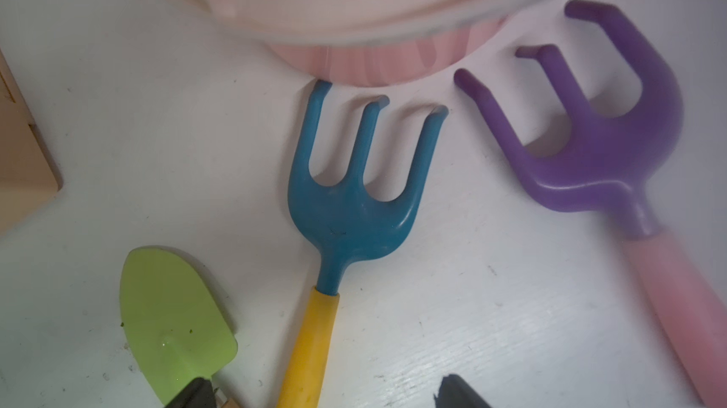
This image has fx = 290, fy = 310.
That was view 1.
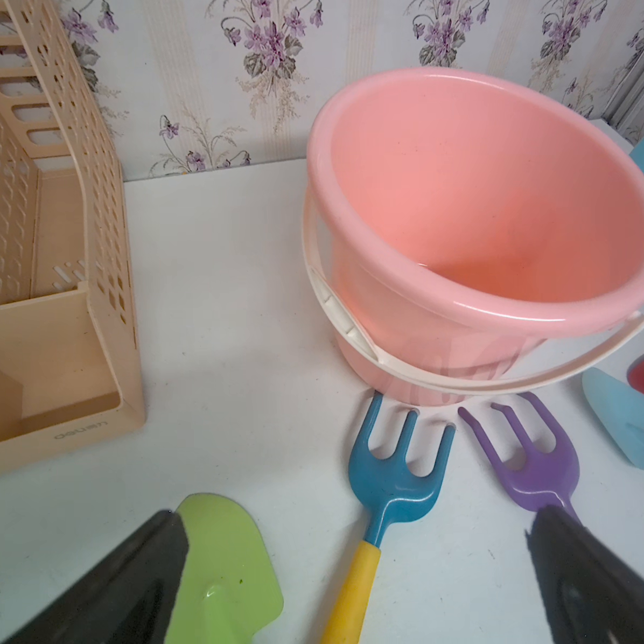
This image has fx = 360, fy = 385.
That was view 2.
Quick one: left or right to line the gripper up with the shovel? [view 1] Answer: Left
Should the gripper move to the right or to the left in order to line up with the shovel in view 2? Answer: Right
